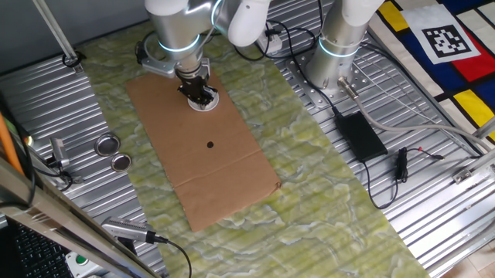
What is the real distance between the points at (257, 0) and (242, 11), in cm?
3.7
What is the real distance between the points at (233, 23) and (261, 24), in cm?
6.9
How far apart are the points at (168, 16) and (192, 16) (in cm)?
5.5
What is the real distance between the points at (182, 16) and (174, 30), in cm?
4.0
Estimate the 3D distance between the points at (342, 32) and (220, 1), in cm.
39.8
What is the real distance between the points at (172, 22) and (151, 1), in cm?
6.1
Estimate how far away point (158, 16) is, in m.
0.764
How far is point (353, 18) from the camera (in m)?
0.952
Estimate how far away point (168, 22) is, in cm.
77.4
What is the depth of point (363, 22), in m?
0.979
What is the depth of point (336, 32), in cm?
101.9
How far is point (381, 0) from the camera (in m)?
0.913
